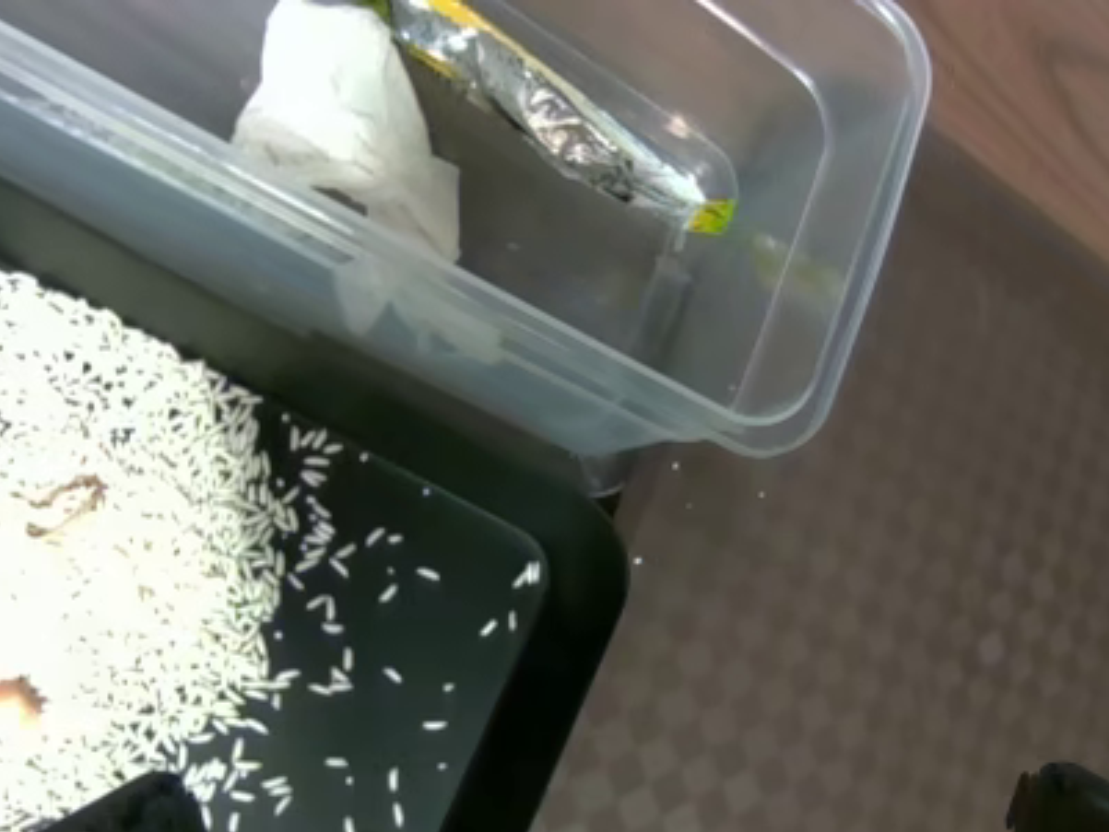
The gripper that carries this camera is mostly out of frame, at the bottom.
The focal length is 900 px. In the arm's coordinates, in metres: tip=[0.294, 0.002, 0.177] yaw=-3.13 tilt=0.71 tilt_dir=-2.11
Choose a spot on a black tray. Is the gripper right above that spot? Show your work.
Black tray: pixel (540, 689)
Going straight down, the gripper lands at: (337, 687)
Gap right in the picture ≈ 0.062 m
Gap up in the picture ≈ -0.001 m
Picture right, in the arm's axes = (cos(yaw), sin(yaw)) = (cos(-3.13), sin(-3.13)) = (-1.000, -0.012)
Picture up, in the arm's axes = (-sin(yaw), cos(yaw)) = (0.012, -1.000)
Move = gap right × picture right + gap up × picture up = 0.062 × (-1.000, -0.012) + (-0.001) × (0.012, -1.000) = (-0.062, 0.000) m
Goal = tip + move = (0.294, 0.002) + (-0.062, 0.000) = (0.232, 0.002) m
Distance to move = √((-0.062)² + 0.000²) = 0.062 m
Lined up (within 0.02 m)? 0.062 ≥ 0.02, so no
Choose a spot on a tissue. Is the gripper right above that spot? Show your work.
Tissue: pixel (355, 125)
Going straight down, the gripper lands at: (337, 687)
Gap right in the picture ≈ -0.008 m
Gap up in the picture ≈ 0.156 m
Picture right, in the arm's axes = (cos(yaw), sin(yaw)) = (cos(-3.13), sin(-3.13)) = (-1.000, -0.012)
Picture up, in the arm's axes = (-sin(yaw), cos(yaw)) = (0.012, -1.000)
Move = gap right × picture right + gap up × picture up = -0.008 × (-1.000, -0.012) + 0.156 × (0.012, -1.000) = (0.010, -0.156) m
Goal = tip + move = (0.294, 0.002) + (0.010, -0.156) = (0.304, -0.154) m
Distance to move = √(0.010² + (-0.156)²) = 0.156 m
Lined up (within 0.02 m)? 0.156 ≥ 0.02, so no
